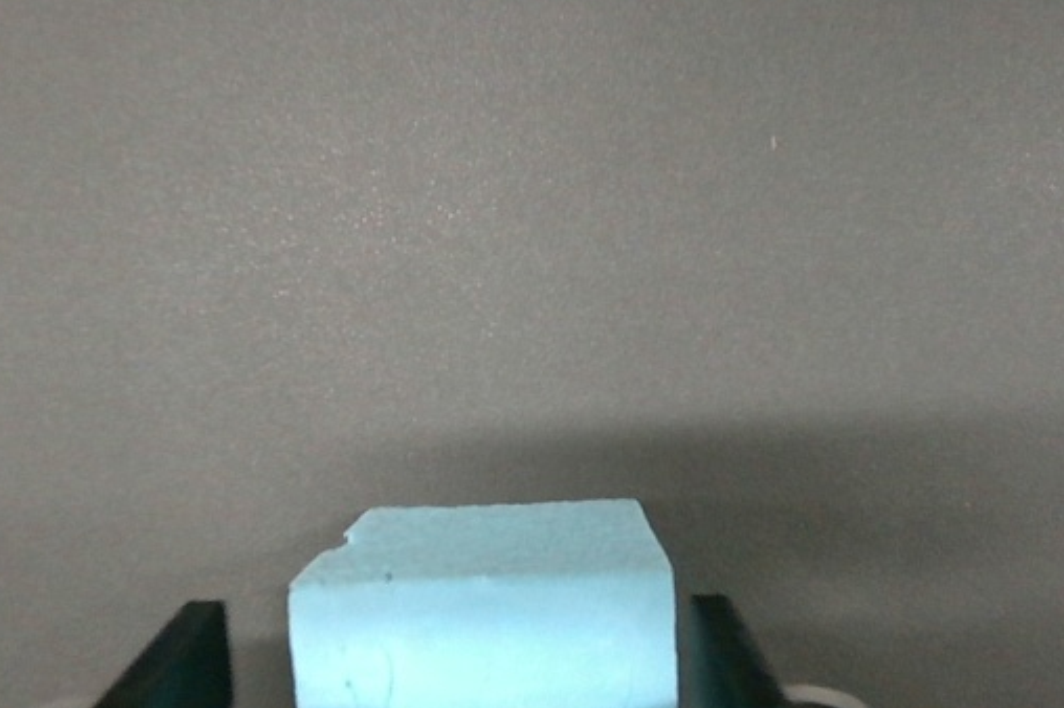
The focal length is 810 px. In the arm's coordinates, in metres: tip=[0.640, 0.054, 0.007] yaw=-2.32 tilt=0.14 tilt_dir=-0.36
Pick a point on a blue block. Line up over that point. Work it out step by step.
Blue block: pixel (482, 662)
Going straight down, the gripper lands at: (462, 653)
Gap right in the image: about 0.009 m
Gap up in the image: about 0.015 m
Image right, in the arm's axes = (cos(yaw), sin(yaw)) = (cos(-2.32), sin(-2.32)) = (-0.681, -0.732)
Image up, in the arm's axes = (-sin(yaw), cos(yaw)) = (0.732, -0.681)
Move = gap right * image right + gap up * image up = 0.009 * (-0.681, -0.732) + 0.015 * (0.732, -0.681) = (0.005, -0.017) m
New position = tip + move = (0.640, 0.054) + (0.005, -0.017) = (0.645, 0.037) m
Length of the move = sqrt(0.005^2 + (-0.017)^2) = 0.018 m
Lined up to begin with (within 0.02 m)? 0.018 < 0.02, so yes
